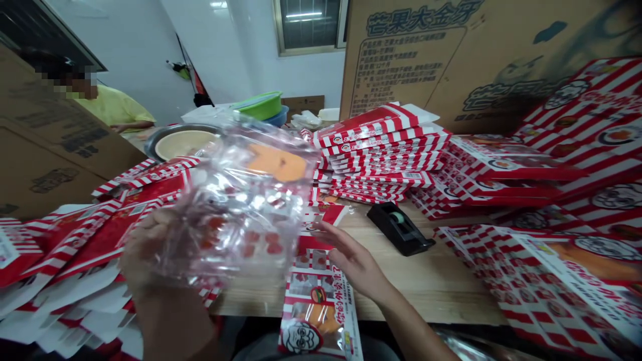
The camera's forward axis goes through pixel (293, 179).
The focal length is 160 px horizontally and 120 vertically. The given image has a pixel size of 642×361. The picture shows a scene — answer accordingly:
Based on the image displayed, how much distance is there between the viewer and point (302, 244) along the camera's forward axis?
0.363 meters

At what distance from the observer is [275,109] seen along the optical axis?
788 mm

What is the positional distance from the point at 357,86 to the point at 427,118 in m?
0.176

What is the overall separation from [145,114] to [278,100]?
1.140 metres

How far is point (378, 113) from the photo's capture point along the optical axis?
1.141 feet

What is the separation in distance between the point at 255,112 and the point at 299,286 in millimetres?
841

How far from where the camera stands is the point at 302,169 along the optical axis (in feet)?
0.718

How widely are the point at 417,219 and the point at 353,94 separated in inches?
18.30

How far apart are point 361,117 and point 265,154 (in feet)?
1.000

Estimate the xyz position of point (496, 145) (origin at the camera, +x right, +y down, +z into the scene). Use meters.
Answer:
(0.448, -0.101, 0.349)

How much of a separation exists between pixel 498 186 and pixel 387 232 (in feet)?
0.814

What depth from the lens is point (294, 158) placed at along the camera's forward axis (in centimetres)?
22.2

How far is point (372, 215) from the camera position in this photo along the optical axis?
0.438 m

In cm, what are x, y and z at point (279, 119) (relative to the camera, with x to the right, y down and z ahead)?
(-8.1, -42.2, 84.4)

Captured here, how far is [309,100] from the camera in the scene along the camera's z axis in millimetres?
1799

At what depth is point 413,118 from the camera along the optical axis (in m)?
0.291

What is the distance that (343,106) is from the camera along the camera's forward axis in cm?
38.9

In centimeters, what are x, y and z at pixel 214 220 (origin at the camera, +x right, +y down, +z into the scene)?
(-8.4, 5.8, 16.5)
